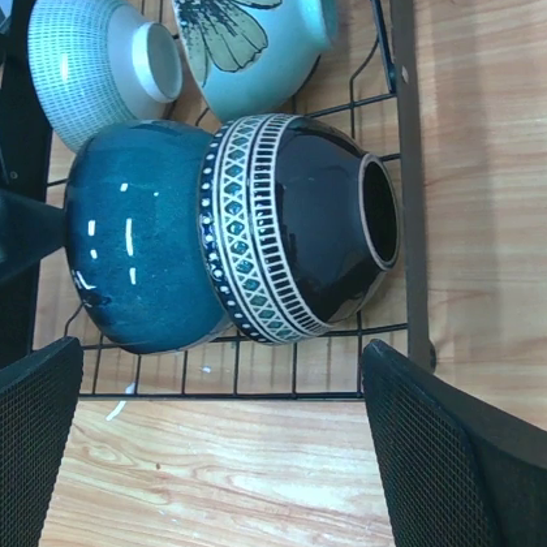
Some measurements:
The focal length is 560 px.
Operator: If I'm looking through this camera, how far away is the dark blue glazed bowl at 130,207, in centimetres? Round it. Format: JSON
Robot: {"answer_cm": 24}
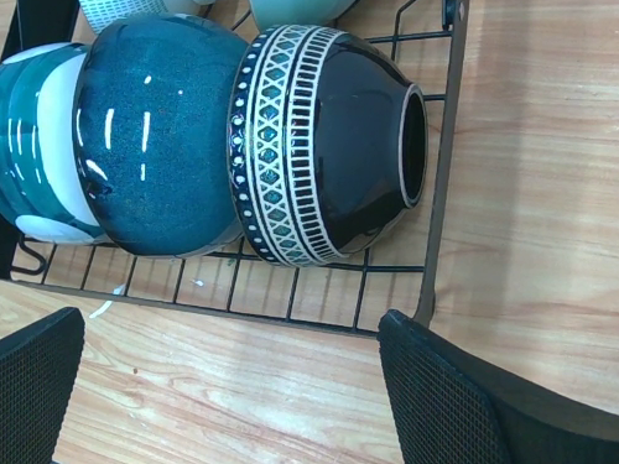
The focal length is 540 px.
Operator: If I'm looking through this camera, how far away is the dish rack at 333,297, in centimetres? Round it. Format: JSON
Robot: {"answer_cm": 29}
